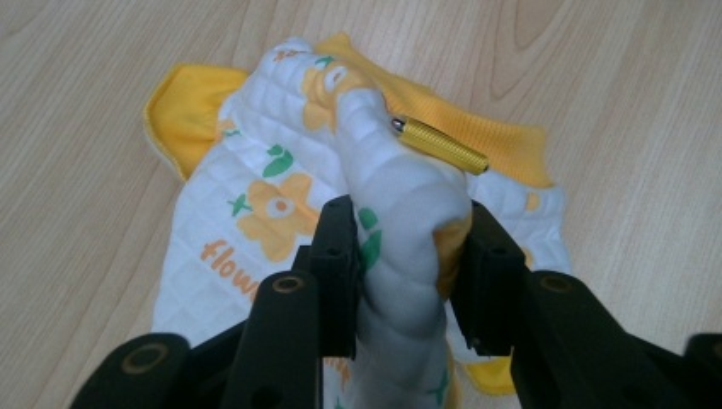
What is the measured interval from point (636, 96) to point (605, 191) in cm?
4.9

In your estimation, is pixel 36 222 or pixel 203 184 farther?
pixel 36 222

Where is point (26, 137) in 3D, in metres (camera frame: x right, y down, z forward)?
(-0.157, -0.032, 0.171)

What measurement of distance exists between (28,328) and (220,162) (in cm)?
12.3

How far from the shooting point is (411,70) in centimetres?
17.5

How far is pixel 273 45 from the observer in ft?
0.579

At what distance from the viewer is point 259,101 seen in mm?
129

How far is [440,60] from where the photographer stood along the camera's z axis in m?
0.176

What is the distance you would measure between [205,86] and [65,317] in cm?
12.0

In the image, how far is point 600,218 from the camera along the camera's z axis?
0.167 m

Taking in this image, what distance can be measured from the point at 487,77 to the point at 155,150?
0.159 metres

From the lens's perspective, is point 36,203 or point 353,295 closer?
point 353,295

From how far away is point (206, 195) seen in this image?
0.402ft

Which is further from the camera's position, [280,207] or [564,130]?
[564,130]

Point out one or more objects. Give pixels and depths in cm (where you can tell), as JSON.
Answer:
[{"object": "small yellow metal pin", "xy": [440, 145]}, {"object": "quilted cloth", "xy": [281, 179], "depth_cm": 12.1}]

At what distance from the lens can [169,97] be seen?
15.7 centimetres

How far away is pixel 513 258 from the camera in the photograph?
73 mm

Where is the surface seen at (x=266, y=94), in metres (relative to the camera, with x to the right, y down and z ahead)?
(-0.032, -0.038, 0.126)
